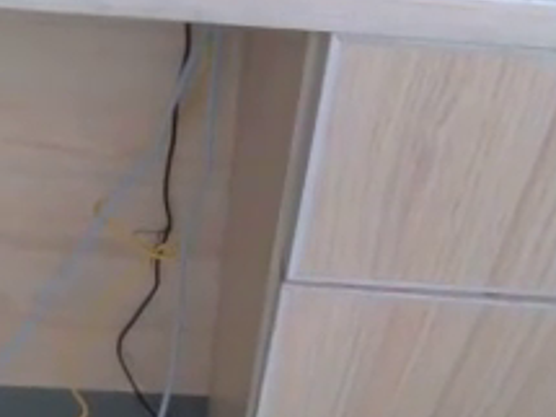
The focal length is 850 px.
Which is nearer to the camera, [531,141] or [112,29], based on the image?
[531,141]

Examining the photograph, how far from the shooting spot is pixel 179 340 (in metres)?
1.177

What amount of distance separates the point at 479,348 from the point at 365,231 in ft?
0.376

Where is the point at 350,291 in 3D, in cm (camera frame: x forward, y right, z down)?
(40.7, 3.4, 4.1)

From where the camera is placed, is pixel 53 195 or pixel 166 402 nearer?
pixel 53 195

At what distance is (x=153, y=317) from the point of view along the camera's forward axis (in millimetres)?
1143

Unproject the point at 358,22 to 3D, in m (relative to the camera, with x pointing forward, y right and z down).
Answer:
(0.296, 0.026, -0.063)

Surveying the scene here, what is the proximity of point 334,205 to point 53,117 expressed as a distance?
0.624 meters

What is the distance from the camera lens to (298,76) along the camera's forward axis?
0.321m

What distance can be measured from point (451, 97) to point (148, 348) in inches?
36.77

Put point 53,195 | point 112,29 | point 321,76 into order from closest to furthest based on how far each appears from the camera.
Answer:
point 321,76
point 112,29
point 53,195

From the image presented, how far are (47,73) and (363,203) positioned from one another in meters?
0.602

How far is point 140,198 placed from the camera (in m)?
0.994

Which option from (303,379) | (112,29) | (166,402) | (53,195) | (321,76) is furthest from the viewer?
(166,402)

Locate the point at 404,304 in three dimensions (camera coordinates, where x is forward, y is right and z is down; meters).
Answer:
(0.414, 0.061, 0.047)

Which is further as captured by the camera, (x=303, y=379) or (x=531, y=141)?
(x=303, y=379)

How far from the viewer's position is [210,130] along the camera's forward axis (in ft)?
3.021

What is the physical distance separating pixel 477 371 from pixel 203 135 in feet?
1.731

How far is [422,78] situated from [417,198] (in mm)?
63

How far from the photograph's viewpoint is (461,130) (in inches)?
13.13

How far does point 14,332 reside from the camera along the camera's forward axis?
3.827ft

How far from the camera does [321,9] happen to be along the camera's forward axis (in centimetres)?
29.2

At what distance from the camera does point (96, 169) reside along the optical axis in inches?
38.10
